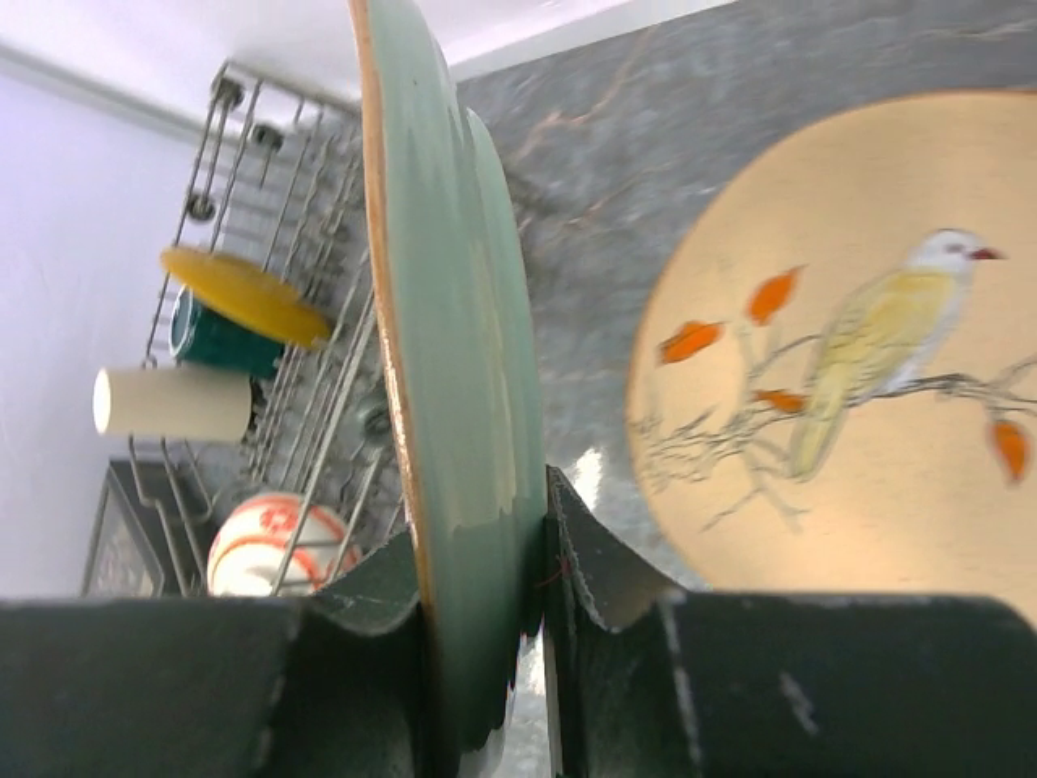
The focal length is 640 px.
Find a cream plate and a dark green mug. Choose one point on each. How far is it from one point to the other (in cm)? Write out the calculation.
Cream plate: pixel (859, 373), depth ≈ 23.5 cm
Dark green mug: pixel (213, 336), depth ≈ 58.8 cm
Offset in the image plane ≈ 41.3 cm
Depth offset = 58.8 - 23.5 = 35.3 cm
Distance = sqrt(offset in the image plane^2 + depth offset^2) = sqrt(41.3^2 + 35.3^2) = 54.3 cm
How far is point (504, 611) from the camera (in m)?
0.086
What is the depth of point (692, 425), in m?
0.274
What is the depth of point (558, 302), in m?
0.372
